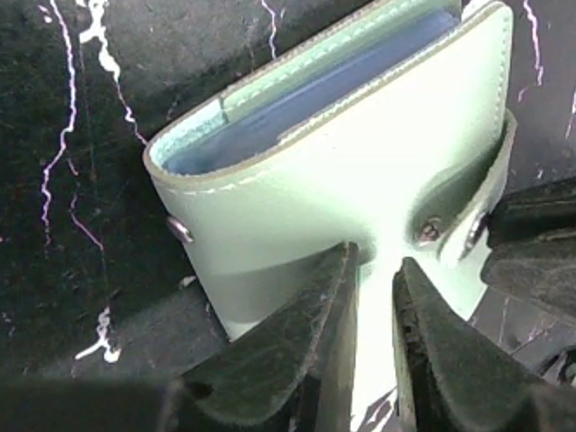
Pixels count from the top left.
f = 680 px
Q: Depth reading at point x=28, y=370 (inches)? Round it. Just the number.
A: 5
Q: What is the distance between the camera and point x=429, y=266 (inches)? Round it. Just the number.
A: 7
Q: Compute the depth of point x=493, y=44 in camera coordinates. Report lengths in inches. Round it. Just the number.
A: 5
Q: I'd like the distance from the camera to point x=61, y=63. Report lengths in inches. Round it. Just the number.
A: 4
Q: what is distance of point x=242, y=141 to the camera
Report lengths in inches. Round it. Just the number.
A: 5
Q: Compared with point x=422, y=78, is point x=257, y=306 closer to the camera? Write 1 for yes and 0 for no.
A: 0
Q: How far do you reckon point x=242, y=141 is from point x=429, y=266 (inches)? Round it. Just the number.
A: 3
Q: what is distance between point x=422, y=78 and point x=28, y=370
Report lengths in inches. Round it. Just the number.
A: 4
